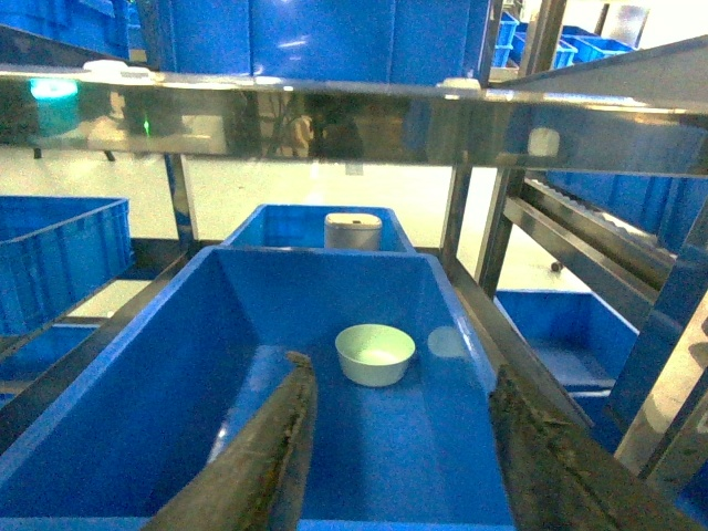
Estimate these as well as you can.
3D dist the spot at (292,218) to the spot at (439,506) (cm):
77
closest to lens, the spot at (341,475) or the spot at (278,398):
spot at (278,398)
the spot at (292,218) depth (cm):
108
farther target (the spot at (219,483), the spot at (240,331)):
spot at (240,331)
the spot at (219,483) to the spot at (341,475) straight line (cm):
47
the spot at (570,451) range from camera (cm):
7
